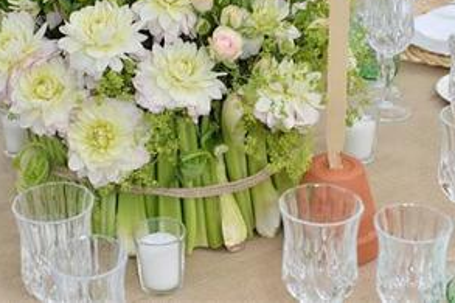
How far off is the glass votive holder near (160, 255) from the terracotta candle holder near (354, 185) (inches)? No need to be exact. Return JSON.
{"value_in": 8}

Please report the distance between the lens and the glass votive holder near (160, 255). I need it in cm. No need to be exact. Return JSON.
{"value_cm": 152}

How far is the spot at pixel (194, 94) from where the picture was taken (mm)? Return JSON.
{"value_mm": 1509}

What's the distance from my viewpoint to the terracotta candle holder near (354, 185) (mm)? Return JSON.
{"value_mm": 1571}

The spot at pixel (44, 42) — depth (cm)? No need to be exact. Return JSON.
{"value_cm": 156}

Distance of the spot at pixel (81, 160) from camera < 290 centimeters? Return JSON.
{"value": true}

